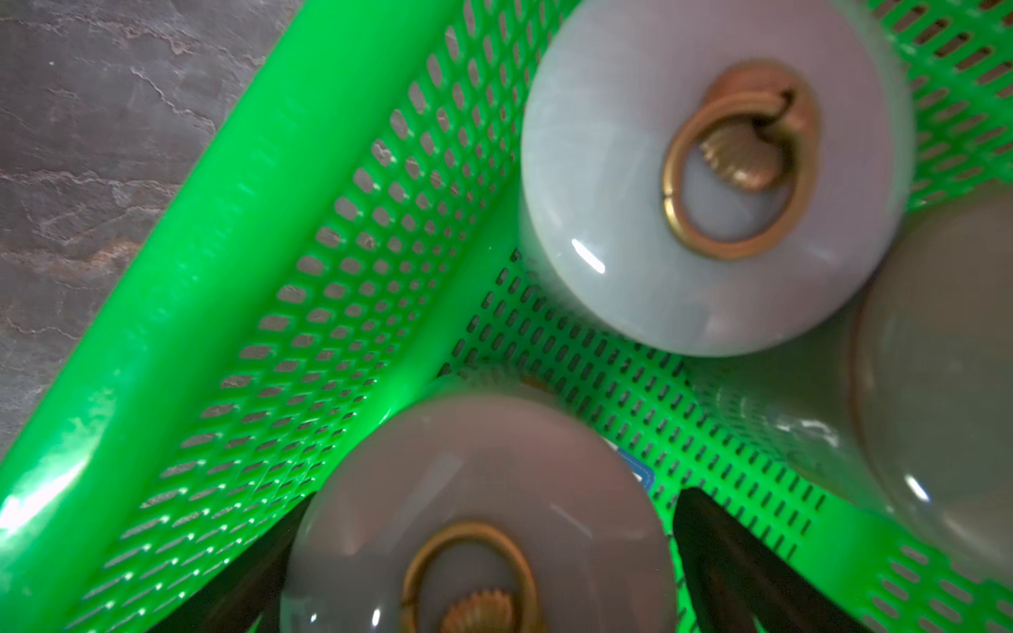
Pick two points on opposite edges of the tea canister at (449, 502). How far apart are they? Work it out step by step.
Actual size ~ 7.0 cm
Edge pixels: (312, 502), (651, 502)
Size in pixels = 651 - 312 = 339 px
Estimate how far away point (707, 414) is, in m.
0.155
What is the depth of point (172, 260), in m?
0.065
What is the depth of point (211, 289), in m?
0.067
